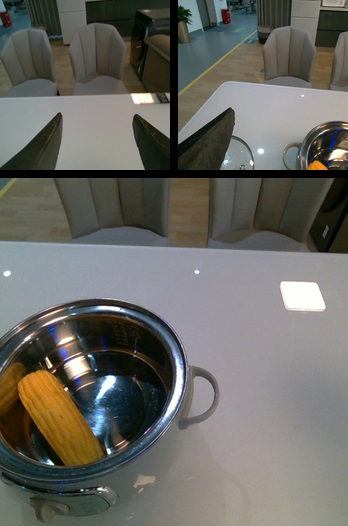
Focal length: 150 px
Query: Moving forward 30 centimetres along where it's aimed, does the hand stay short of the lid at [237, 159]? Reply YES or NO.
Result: NO.
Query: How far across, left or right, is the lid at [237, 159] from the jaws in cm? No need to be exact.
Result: Left by 14 centimetres.
